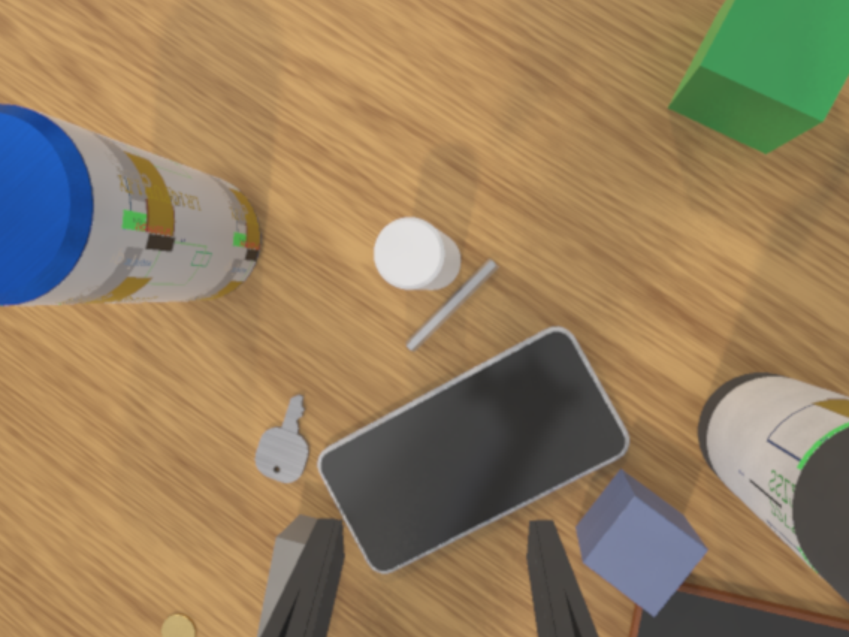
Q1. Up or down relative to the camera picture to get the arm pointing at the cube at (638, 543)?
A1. Down

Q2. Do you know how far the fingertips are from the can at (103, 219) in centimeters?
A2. 15.1 cm

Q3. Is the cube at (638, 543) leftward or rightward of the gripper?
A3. Right

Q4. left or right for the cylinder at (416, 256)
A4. Left

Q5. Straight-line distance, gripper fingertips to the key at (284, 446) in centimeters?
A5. 19.5 cm

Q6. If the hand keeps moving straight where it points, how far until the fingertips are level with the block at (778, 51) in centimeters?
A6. 14.4 cm

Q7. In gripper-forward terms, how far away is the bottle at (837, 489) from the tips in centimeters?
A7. 3.2 cm

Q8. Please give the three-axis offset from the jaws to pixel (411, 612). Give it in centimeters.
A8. 1.9 cm to the left / 16.8 cm down / 11.4 cm forward

